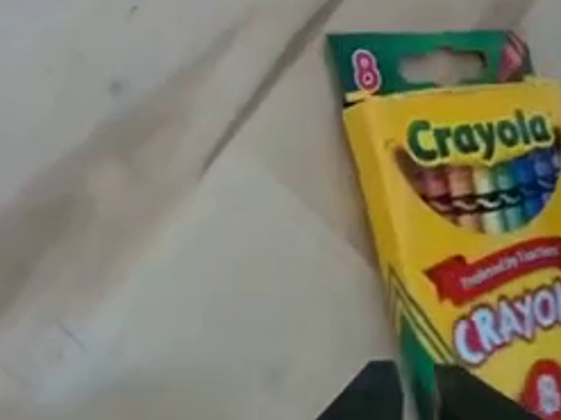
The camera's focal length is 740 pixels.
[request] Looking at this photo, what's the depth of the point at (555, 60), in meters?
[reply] 0.215 m, roughly.
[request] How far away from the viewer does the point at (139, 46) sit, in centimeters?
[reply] 15.1 cm or so.
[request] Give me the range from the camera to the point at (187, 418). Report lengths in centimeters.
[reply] I'd estimate 14.0 cm.
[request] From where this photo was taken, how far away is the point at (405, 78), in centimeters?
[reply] Around 18.3 cm.
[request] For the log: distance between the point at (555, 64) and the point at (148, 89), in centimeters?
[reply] My estimate is 12.7 cm.
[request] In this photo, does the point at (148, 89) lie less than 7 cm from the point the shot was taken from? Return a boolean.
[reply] false
